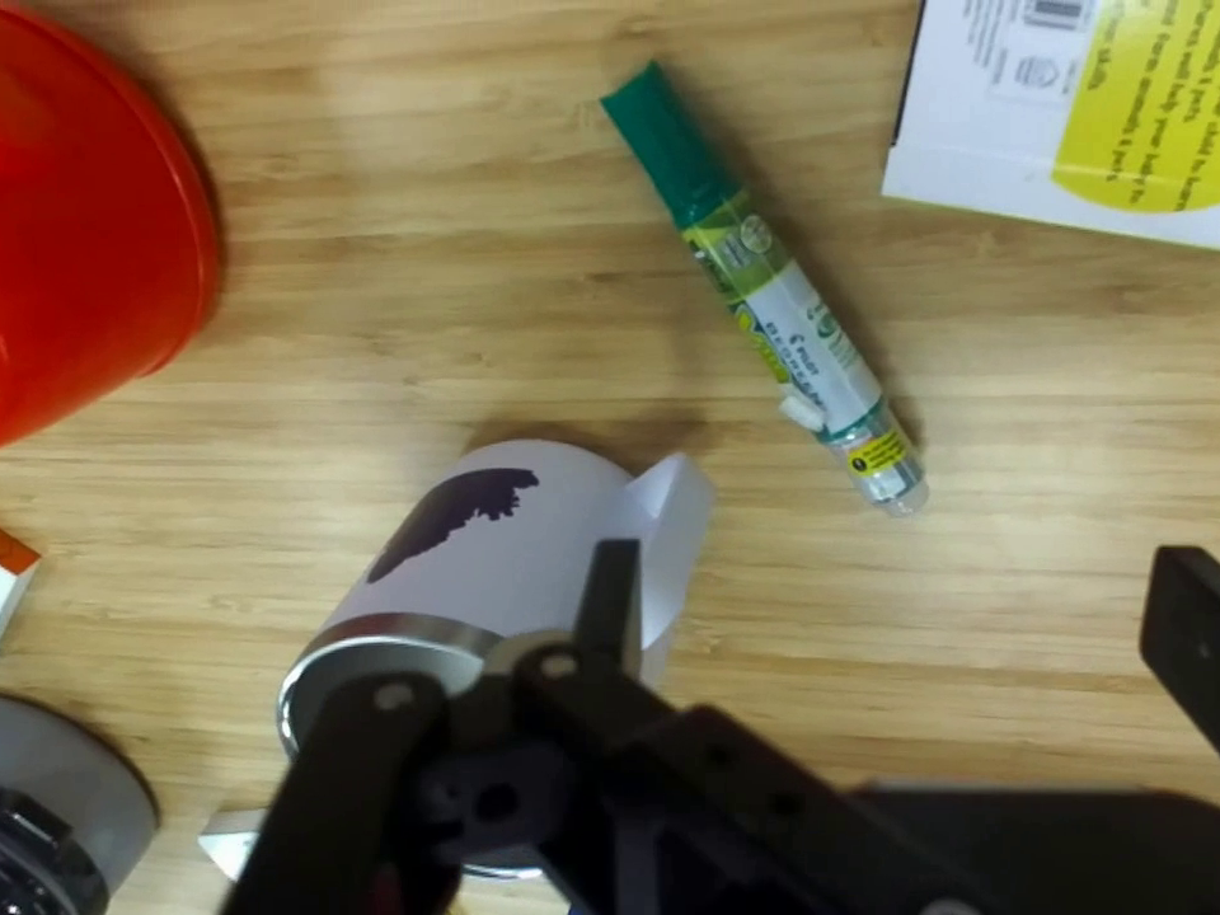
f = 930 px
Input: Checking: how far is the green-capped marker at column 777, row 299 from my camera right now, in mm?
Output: I'd estimate 234 millimeters.
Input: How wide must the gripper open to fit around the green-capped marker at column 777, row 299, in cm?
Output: Roughly 2.1 centimeters.
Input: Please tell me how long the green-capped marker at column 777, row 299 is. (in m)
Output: 0.136 meters end to end.
